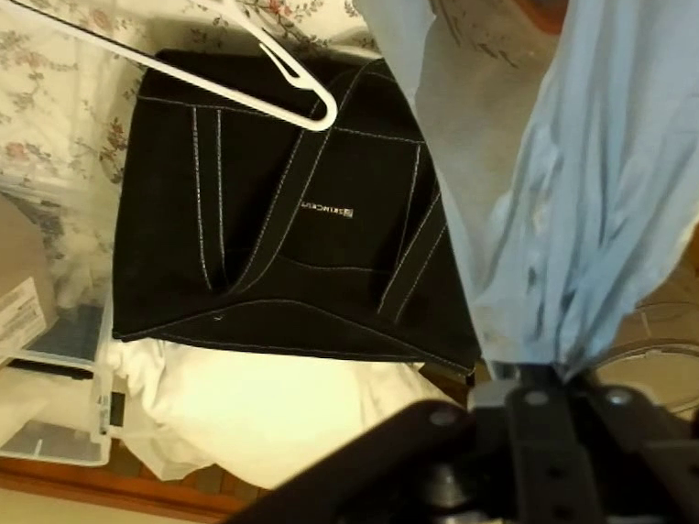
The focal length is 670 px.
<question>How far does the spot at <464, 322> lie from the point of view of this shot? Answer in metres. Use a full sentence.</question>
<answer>Looking through the camera, the spot at <464, 322> is about 0.819 m away.</answer>
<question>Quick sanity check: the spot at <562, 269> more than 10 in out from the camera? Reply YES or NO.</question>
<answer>NO</answer>
